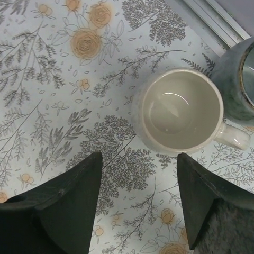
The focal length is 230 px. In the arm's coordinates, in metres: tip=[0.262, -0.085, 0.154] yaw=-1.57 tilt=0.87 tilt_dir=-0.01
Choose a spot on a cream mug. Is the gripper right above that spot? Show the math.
Cream mug: pixel (180, 112)
Where the gripper would land: (140, 142)
Error right in the picture ~ 0.052 m
Error up in the picture ~ 0.038 m
Picture right, in the arm's axes = (cos(yaw), sin(yaw)) = (cos(-1.57), sin(-1.57)) = (0.001, -1.000)
Picture up, in the arm's axes = (-sin(yaw), cos(yaw)) = (1.000, 0.001)
Move = error right * picture right + error up * picture up = 0.052 * (0.001, -1.000) + 0.038 * (1.000, 0.001) = (0.038, -0.052) m
Target = tip + move = (0.262, -0.085) + (0.038, -0.052) = (0.300, -0.137) m
Distance to move = sqrt(0.038**2 + (-0.052)**2) = 0.064 m
Lined up (within 0.02 m)? 0.064 >= 0.02, so no
